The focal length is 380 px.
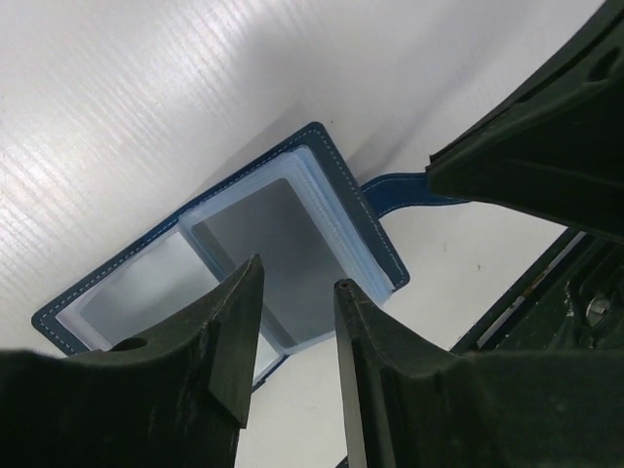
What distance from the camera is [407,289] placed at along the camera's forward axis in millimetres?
244

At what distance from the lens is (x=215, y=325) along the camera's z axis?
93 mm

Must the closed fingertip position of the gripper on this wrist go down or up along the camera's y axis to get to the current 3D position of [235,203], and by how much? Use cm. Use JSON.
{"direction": "up", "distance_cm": 3.5}

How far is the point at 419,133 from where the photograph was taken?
0.224 meters

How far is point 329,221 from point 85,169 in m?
0.108

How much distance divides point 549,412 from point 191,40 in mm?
187

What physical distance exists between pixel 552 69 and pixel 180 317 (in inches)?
5.28

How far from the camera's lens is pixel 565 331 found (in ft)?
1.050

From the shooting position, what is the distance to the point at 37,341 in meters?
0.168

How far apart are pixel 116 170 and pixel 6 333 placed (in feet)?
0.278

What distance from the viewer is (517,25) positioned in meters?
0.238

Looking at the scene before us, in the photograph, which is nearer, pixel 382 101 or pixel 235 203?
pixel 235 203

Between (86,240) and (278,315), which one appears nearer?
(86,240)

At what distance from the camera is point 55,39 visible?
5.92 inches

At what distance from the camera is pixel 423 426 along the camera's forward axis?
0.150 ft

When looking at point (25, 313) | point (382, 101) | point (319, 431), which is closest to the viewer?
point (25, 313)

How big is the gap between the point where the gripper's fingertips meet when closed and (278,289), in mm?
43

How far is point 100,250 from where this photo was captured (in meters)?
0.171

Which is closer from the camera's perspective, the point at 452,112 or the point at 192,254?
the point at 192,254

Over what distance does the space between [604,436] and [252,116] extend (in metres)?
0.181

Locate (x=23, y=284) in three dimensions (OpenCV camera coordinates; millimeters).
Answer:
(-125, 19, 162)

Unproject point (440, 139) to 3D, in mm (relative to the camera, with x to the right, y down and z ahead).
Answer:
(76, -60, 231)

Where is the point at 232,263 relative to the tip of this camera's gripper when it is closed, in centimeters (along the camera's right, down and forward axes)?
(-3.4, -0.7, 3.7)

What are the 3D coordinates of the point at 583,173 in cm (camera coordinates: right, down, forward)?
(8.9, -2.2, 12.5)

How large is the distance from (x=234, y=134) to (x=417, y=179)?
3.57 inches

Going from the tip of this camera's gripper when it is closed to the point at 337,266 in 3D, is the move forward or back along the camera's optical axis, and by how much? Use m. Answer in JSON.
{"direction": "forward", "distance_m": 0.034}

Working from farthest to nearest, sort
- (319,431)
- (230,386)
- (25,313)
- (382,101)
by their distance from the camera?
(319,431), (382,101), (25,313), (230,386)
